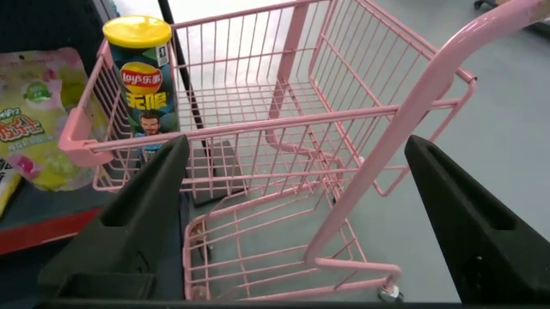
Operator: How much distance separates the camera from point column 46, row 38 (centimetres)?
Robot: 51 centimetres
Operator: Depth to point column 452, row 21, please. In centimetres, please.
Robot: 216 centimetres
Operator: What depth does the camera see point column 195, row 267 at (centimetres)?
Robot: 83 centimetres
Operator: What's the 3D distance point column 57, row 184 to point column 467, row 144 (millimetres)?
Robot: 1524 millimetres
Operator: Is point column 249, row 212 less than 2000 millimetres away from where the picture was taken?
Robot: Yes
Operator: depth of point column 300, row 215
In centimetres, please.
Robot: 100 centimetres
